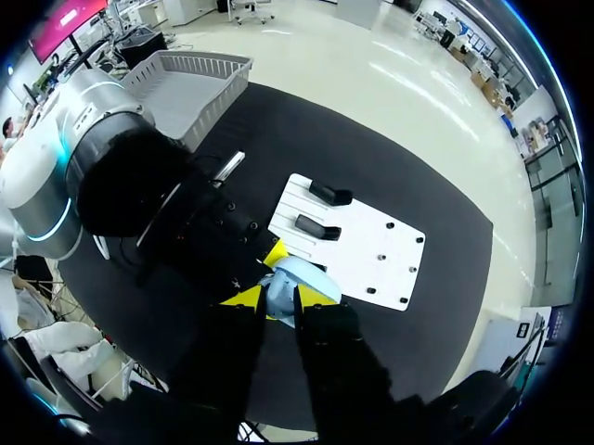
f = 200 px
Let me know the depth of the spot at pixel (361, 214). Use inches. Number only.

12.6

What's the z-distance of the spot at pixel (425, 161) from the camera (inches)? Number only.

14.7

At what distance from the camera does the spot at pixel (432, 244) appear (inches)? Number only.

12.8

